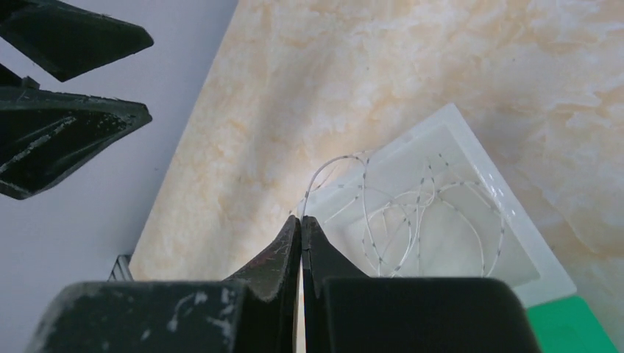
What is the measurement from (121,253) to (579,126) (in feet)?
2.560

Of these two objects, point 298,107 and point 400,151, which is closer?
point 400,151

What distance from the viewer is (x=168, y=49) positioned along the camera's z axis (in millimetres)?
555

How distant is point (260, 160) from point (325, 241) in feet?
1.091

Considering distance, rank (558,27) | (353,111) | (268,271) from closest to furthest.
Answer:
(268,271), (558,27), (353,111)

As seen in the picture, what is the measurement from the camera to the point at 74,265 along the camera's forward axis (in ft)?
2.062

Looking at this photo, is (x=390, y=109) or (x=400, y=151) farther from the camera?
(x=390, y=109)

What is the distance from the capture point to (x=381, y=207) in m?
0.298

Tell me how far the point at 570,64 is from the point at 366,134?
6.68 inches

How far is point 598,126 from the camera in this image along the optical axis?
210 millimetres

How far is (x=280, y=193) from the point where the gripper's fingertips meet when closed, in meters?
0.247

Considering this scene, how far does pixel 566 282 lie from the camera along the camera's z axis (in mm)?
148

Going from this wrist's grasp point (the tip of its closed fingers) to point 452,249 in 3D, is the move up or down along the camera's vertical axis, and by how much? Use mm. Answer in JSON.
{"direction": "down", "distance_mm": 36}

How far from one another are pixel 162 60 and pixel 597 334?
63.5 cm

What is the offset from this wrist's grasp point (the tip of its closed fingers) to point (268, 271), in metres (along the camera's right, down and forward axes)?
(-0.007, 0.003, -0.067)

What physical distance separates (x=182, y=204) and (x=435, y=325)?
566 millimetres

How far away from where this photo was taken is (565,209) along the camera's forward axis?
21.4 cm

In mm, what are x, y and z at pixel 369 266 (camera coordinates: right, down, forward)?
(54, 82, 297)

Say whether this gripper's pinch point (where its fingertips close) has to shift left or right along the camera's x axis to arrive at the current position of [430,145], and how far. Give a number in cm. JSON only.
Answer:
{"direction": "right", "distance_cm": 8.3}

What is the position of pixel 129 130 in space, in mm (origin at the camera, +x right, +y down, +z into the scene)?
(-106, -28, 183)

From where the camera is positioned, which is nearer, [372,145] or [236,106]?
[372,145]

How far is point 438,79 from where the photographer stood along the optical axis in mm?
287

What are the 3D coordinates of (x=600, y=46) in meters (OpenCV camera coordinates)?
(0.198, -0.091, 0.217)

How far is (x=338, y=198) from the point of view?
263 mm

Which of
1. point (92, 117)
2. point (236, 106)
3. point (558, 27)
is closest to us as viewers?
point (92, 117)

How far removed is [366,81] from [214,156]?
27.7 centimetres

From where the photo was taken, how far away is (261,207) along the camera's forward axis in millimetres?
411
